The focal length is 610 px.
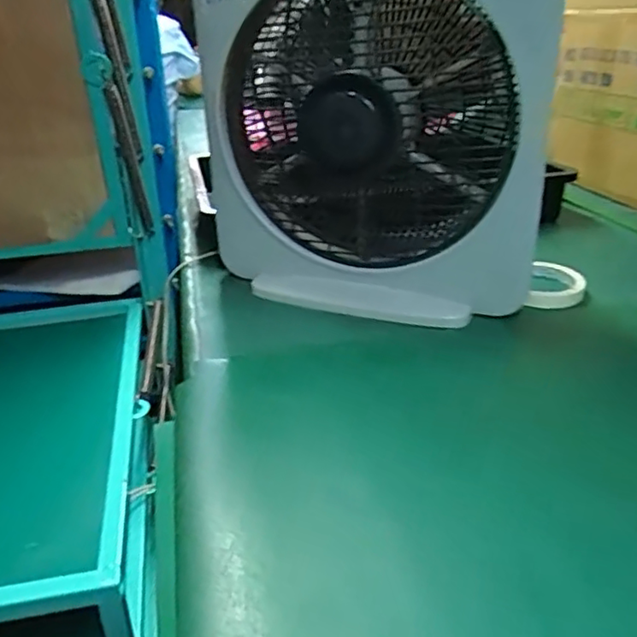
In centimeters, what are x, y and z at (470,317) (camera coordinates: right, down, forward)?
(16.0, -0.2, 65.2)

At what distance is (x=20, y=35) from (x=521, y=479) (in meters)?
0.713

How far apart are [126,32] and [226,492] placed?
1.975 feet

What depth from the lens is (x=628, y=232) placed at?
873 millimetres

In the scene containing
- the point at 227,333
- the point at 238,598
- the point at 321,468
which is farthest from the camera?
the point at 227,333

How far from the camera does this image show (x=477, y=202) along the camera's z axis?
23.95 inches

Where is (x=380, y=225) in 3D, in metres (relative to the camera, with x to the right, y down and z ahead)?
(0.068, -0.103, 0.663)

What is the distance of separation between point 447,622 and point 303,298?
0.399m

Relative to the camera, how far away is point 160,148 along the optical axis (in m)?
0.899

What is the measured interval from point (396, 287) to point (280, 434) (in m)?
0.252

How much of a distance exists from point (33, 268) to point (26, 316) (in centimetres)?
11.2

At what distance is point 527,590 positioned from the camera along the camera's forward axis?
0.382 m

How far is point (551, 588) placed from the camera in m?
0.383

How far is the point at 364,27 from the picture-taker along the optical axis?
0.555 m

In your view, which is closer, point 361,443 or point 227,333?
point 361,443

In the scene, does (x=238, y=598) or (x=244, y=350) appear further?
(x=244, y=350)

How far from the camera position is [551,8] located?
0.567 metres

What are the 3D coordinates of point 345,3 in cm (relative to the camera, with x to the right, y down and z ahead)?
(2.7, -30.9, 57.3)

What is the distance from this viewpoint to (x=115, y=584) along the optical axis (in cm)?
52.5

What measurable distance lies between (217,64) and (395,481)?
0.467 m

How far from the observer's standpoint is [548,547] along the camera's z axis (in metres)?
0.408

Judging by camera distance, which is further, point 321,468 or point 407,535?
point 321,468

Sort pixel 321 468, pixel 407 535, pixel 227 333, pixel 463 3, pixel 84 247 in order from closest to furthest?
1. pixel 407 535
2. pixel 321 468
3. pixel 463 3
4. pixel 227 333
5. pixel 84 247
